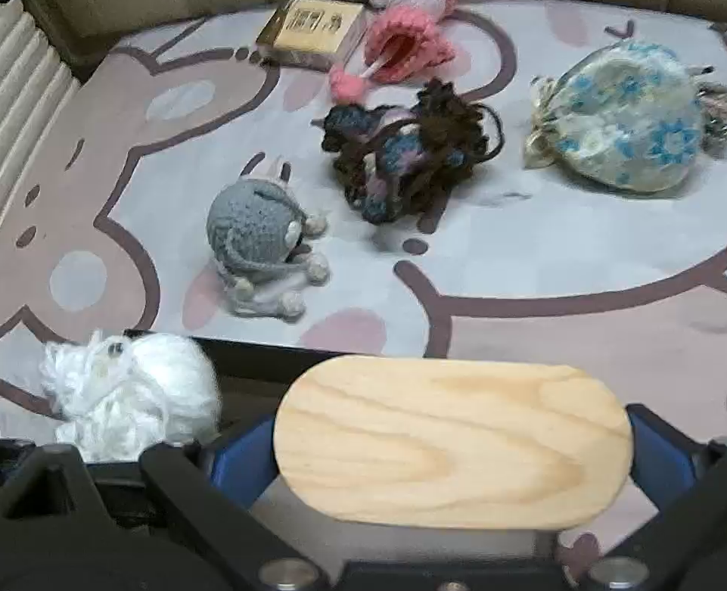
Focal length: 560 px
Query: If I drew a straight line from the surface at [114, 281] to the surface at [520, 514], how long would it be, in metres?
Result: 0.311 metres.
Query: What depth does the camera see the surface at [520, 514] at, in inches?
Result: 4.0 inches.
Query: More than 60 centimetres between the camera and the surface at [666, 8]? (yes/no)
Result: No.
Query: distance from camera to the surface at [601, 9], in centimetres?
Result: 36.1 centimetres.
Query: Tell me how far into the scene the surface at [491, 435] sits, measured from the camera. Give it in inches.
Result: 4.3 inches.
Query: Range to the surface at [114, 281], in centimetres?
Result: 34.2 centimetres.
